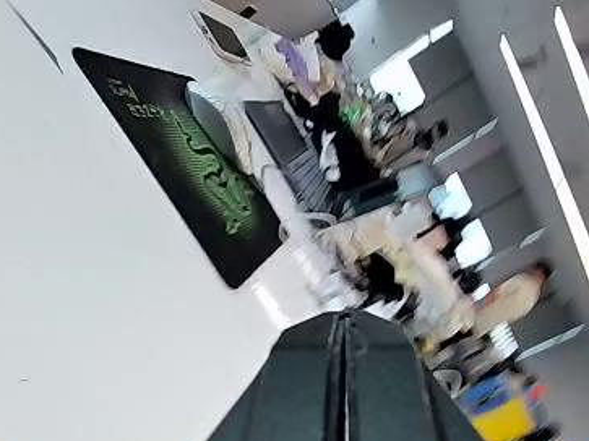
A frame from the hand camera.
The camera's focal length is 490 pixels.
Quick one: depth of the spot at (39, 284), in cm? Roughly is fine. 26 cm.
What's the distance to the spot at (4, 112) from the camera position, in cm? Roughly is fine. 32 cm.
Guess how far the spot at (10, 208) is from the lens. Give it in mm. 280 mm.
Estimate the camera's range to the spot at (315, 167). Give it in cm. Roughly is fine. 109 cm.
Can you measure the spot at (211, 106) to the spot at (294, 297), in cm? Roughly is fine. 25 cm.
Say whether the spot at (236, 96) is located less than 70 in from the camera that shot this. Yes.
